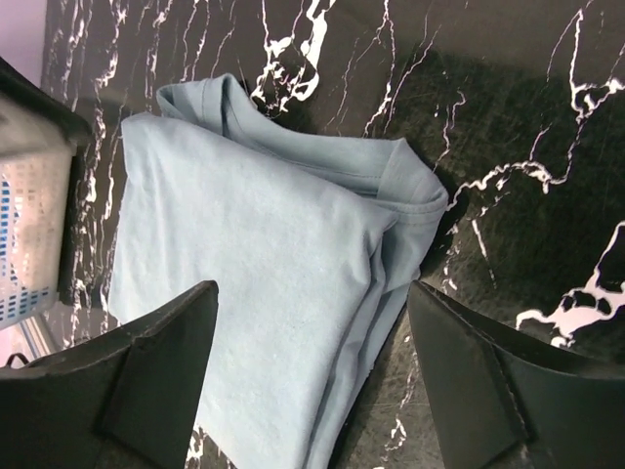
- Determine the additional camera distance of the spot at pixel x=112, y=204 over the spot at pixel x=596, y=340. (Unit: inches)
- It's 11.1 in farther away.
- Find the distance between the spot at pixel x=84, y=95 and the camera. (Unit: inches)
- That's 18.3 in.
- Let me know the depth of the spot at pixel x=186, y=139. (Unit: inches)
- The camera is 10.6 in from the spot at pixel x=186, y=139.
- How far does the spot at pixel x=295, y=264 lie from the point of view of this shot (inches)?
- Roughly 8.2 in from the viewpoint.
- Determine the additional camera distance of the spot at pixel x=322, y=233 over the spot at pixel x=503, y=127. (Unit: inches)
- Around 1.1 in deeper.
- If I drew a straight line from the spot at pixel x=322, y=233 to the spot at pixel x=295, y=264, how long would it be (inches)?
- I'd say 1.1 in.
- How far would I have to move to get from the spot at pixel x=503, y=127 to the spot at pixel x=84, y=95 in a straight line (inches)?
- About 19.3 in apart.
